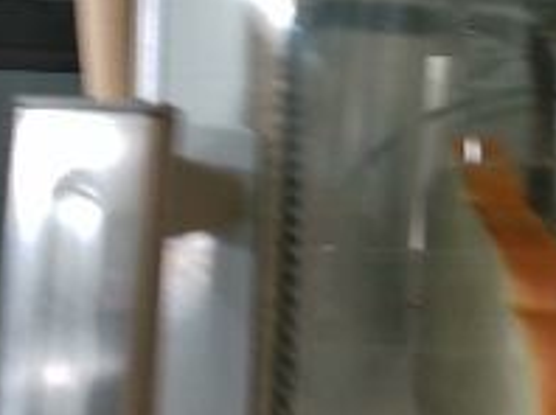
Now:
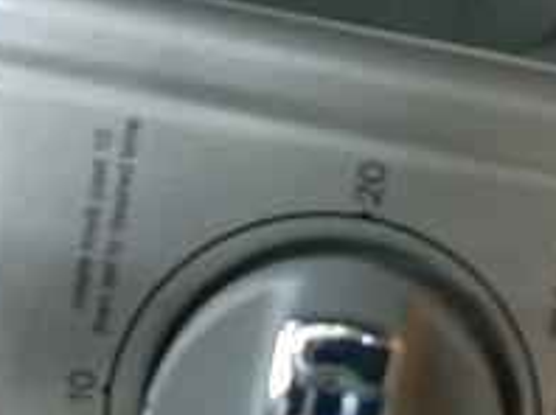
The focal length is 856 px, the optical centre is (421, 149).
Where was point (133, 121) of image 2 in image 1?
out of view
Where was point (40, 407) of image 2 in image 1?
out of view
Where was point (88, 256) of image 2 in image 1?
out of view
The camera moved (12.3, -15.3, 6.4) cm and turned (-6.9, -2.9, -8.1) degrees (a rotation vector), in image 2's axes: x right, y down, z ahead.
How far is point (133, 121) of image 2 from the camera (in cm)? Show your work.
Match in image 1: out of view, so can't triangulate
Depth ≈ 8.3 cm
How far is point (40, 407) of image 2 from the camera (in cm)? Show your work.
Match in image 1: out of view, so can't triangulate
Depth ≈ 8.5 cm
